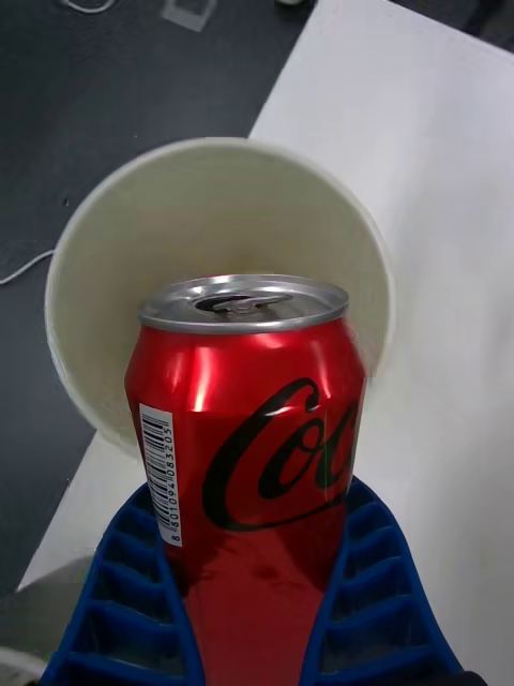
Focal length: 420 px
From the camera, how far is pixel (x=141, y=225), in centimeters? 30.1 cm
From the camera, how far is pixel (x=149, y=33), in centimeters? 144.6 cm
From the camera, how far is pixel (x=104, y=291), in centimeters? 29.6 cm
From the camera, how far is pixel (x=259, y=6), in centimeters? 149.0 cm
From the camera, how far is pixel (x=490, y=298), in centimeters? 51.2 cm
From the camera, how far is pixel (x=384, y=219), in centimeters? 52.4 cm
What distance is pixel (x=18, y=467) from the camera at, in centimeters? 115.6 cm
For the log: distance between pixel (x=104, y=291) and pixel (x=149, y=33), in centimeters? 157.4 cm
